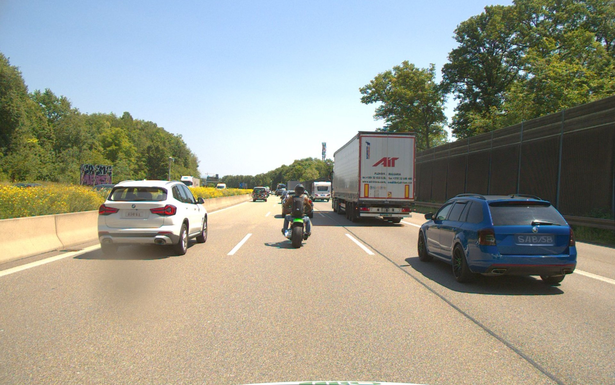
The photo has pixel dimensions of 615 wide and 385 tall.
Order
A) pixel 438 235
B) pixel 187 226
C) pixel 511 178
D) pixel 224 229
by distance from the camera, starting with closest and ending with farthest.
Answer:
pixel 438 235
pixel 187 226
pixel 224 229
pixel 511 178

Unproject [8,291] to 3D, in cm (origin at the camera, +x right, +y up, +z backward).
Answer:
(-458, -146, -779)

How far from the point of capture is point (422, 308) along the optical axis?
6.85 metres

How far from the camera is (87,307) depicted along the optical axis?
672 centimetres

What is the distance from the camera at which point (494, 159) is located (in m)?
30.3

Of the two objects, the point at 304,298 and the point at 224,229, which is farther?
the point at 224,229

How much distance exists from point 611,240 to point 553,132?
27.7ft

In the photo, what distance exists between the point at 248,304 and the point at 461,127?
237ft

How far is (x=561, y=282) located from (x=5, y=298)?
851cm

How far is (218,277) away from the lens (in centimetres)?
906

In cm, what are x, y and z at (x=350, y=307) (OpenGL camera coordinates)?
(50, -146, -672)

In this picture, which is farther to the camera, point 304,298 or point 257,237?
point 257,237

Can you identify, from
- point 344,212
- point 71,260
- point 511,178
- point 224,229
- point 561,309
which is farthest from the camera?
point 344,212

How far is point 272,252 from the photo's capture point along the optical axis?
12942 millimetres

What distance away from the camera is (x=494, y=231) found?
25.7ft

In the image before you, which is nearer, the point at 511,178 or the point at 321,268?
the point at 321,268

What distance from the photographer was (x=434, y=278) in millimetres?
9309

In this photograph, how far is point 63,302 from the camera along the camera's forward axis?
275 inches

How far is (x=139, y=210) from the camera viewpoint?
10505 millimetres

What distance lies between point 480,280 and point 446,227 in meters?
1.71

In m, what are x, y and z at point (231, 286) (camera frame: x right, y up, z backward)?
(-1.29, -1.48, -8.24)

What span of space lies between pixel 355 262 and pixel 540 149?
56.6 ft

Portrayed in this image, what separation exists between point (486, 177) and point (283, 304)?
26831mm
